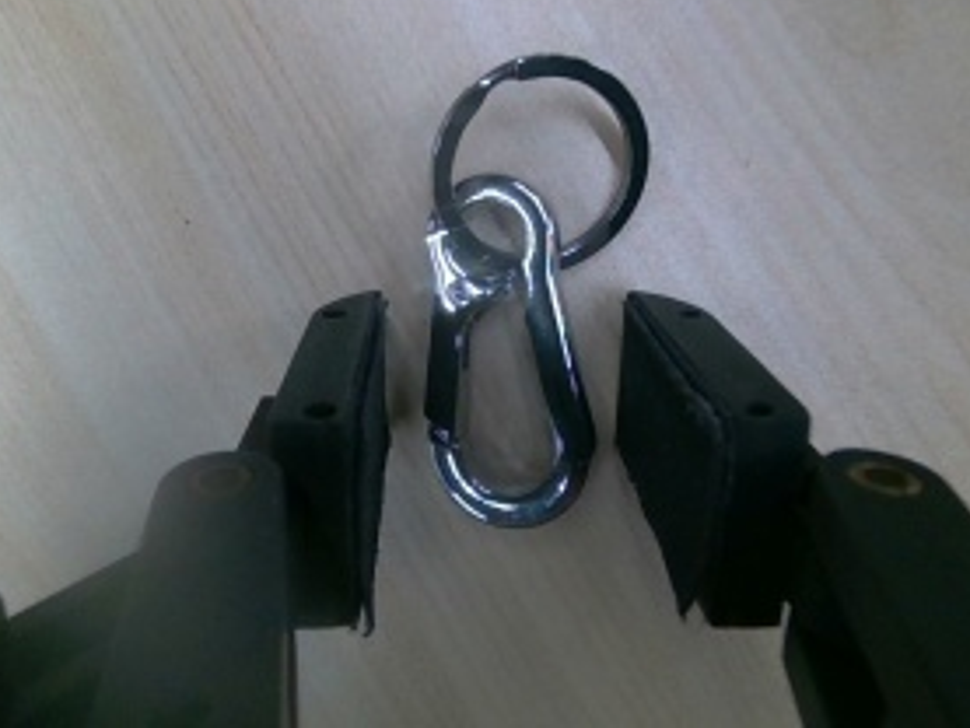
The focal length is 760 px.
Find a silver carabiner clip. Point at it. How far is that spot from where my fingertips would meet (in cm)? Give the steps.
Where the fingertips would meet: pixel (496, 351), depth ≈ 11.2 cm
Silver carabiner clip: pixel (481, 274), depth ≈ 9.3 cm
Ahead = object depth - fingertip depth = 9.3 - 11.2 = -1.9 cm
Right of the fingertips ≈ -0.3 cm
Down from the fingertips ≈ -1.1 cm
Total distance = √(ahead² + right² + down²) = √((-1.9)² + (-0.3)² + (-1.1)²) = 2.2 cm
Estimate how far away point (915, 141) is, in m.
0.11
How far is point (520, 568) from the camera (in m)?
0.12
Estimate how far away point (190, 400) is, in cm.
11.5
